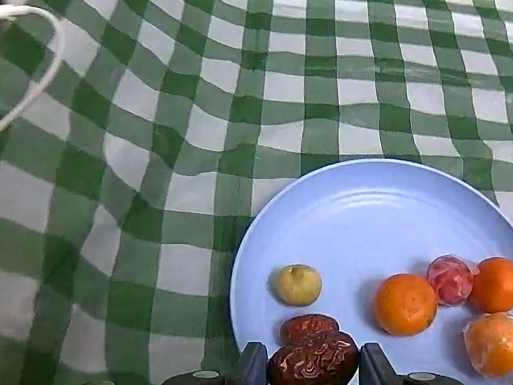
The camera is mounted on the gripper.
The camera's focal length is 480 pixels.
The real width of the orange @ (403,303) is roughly 37 mm.
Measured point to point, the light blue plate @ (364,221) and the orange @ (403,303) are 72 mm apart.
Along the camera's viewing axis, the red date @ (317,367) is 139 mm out.
